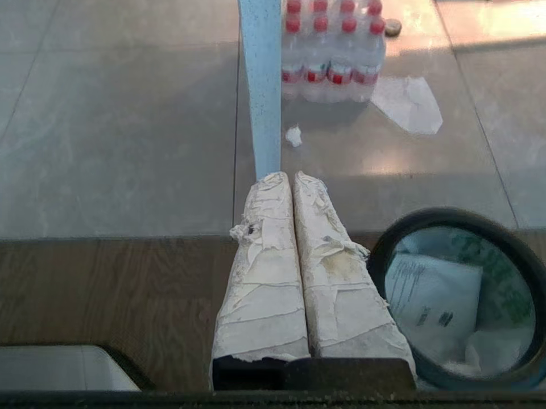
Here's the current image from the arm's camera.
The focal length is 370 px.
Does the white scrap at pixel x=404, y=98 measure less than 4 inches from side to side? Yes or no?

No

